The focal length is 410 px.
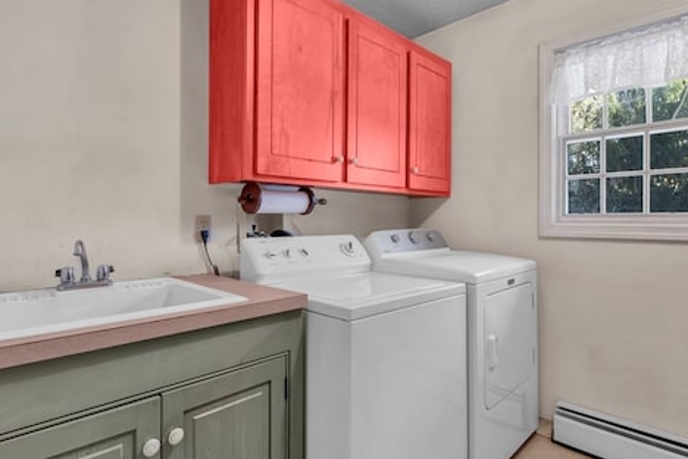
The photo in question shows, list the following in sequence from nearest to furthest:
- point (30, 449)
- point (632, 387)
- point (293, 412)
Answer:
point (30, 449), point (293, 412), point (632, 387)

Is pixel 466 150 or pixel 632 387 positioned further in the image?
pixel 466 150

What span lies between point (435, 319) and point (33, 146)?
1.57 metres

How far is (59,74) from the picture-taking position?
147 cm

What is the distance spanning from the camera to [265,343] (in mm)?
1267

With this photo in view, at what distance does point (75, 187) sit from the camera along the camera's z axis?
4.92 feet

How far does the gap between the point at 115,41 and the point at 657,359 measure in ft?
9.18

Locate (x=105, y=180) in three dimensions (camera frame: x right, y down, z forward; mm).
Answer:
(-931, -189, 1571)

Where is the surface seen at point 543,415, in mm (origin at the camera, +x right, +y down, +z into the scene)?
(1135, 1069, 2384)

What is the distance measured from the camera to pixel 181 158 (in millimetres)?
1795

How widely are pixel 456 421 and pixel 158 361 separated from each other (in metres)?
1.20

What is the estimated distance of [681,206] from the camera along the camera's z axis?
2.04m

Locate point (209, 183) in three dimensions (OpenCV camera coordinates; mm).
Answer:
(-623, -211, 1883)

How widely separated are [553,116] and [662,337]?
1.24m

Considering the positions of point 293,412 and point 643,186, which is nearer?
point 293,412

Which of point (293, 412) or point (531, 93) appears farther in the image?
point (531, 93)

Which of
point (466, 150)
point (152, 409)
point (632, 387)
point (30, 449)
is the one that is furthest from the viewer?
point (466, 150)

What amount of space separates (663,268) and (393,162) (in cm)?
138

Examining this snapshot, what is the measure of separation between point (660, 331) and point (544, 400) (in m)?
0.71

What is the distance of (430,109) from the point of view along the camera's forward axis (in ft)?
8.42

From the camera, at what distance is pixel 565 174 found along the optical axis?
238 centimetres

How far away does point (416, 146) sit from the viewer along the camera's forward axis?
2.46 metres

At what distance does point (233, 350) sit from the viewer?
1177 millimetres
